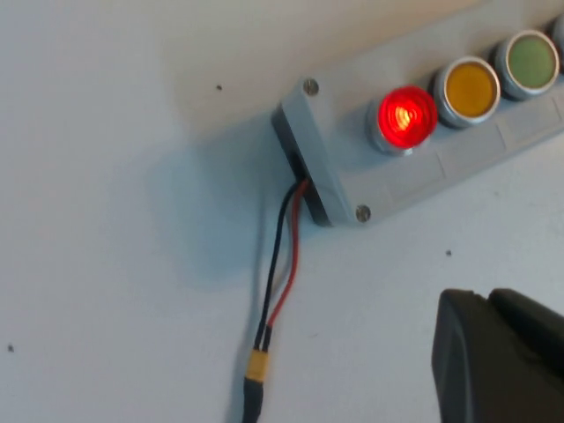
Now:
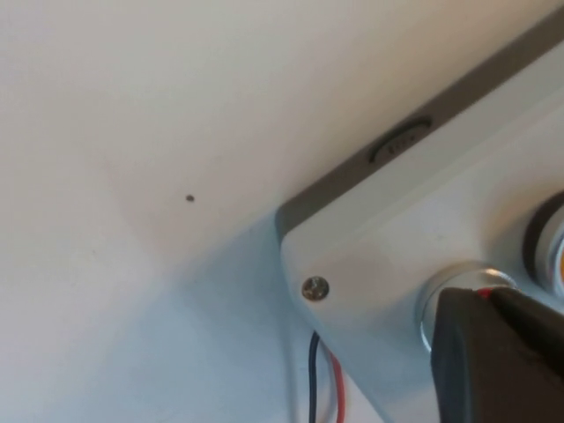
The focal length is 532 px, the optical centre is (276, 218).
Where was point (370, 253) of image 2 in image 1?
[345, 74]
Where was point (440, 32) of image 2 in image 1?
[387, 25]
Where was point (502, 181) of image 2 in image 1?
[418, 52]
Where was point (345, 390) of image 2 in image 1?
[296, 256]
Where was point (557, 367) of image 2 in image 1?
on the gripper
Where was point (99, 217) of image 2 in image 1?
[155, 85]
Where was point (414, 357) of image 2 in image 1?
[360, 146]
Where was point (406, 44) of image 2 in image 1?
[368, 27]
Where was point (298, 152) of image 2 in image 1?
[294, 75]
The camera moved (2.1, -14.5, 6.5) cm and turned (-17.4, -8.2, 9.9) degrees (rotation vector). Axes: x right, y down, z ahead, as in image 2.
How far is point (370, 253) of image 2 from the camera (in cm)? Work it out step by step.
In image 1: (345, 74)
Lens distortion: small
Without the rotation = (345, 74) rotated by (17.4, 8.2, -9.9) degrees = (395, -148)
Shift in y = -148 - 253 = -401 px
Pixels from centre = -148 - 218 = -366 px
Depth = (focal length * move down - pixels from centre * move ahead) / shift = (532 * (-14.5) - (-366) * 6.5) / (-401) = (-7714 - (-2379)) / (-401) = -5335 / (-401) = 13.3 cm
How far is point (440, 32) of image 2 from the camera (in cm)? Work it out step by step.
In image 1: (387, 25)
Lens distortion: small
Without the rotation = (387, 25) rotated by (17.4, 8.2, -9.9) degrees = (440, -231)
Shift in y = -231 - 32 = -263 px
Pixels from centre = -231 - 218 = -449 px
Depth = (focal length * move down - pixels from centre * move ahead) / shift = (532 * (-14.5) - (-449) * 6.5) / (-263) = (-7714 - (-2918.5)) / (-263) = -4795.5 / (-263) = 18.2 cm
